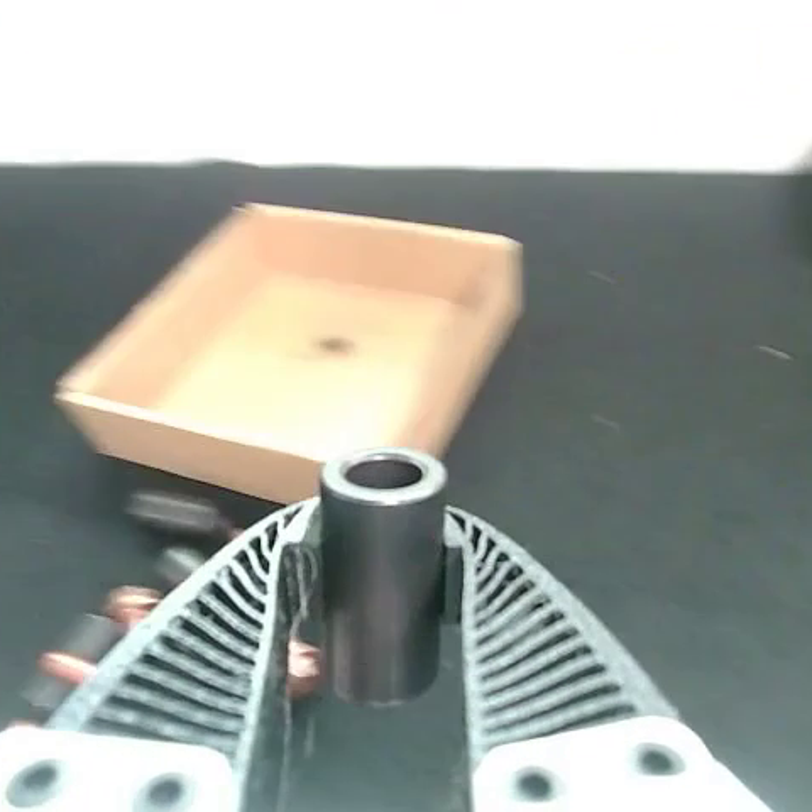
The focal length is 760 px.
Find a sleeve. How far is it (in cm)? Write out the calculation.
Pixel: (383, 599)
Edge pixels: (384, 449), (384, 702)
Apparent size = 702 - 449 = 253 px
Real size ≈ 4.2 cm
Depth = focal length × real size / apparent size = 760 × 4.2 / 253 = 12.6 cm
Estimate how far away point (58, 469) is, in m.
0.36
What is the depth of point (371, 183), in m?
0.51
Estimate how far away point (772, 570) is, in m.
0.28
